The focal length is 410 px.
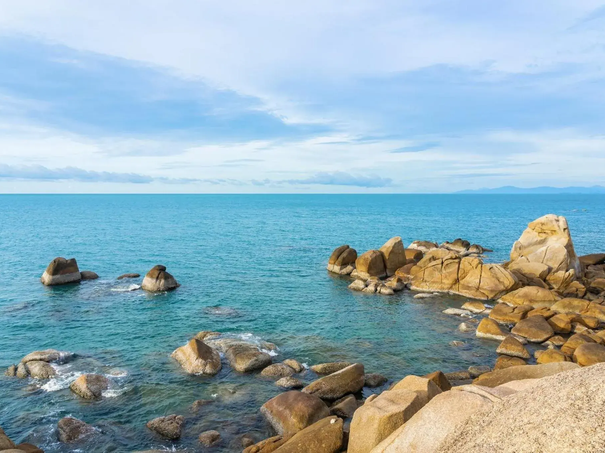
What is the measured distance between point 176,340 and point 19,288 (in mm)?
24841

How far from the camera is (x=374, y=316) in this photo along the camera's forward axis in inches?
1433

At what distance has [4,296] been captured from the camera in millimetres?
41199

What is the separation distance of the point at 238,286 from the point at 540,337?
29.3m

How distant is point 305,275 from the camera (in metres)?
51.7

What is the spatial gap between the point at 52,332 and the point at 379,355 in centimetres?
2476

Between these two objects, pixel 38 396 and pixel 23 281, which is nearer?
pixel 38 396

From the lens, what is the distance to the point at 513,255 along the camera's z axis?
159 feet

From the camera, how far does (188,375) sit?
81.3 ft

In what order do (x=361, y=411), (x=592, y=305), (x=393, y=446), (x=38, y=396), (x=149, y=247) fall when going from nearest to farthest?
(x=393, y=446), (x=361, y=411), (x=38, y=396), (x=592, y=305), (x=149, y=247)

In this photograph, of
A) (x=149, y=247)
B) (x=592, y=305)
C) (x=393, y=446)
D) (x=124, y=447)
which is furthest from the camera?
(x=149, y=247)

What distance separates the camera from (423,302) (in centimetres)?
4024

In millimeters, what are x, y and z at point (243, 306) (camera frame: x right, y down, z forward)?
(-5524, 7526, 38766)

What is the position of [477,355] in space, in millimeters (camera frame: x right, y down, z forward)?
(11828, 8758, 27766)

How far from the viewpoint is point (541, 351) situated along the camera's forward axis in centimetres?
2737

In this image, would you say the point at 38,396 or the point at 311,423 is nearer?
the point at 311,423

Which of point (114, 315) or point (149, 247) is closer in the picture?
point (114, 315)

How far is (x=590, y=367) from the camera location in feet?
32.1

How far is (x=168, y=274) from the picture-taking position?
44597 millimetres

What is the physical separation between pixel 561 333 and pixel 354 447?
25.4 m

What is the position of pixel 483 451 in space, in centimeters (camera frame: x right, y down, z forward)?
(367, 457, 834)

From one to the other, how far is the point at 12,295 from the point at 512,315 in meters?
47.1

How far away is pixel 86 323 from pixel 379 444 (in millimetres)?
29972
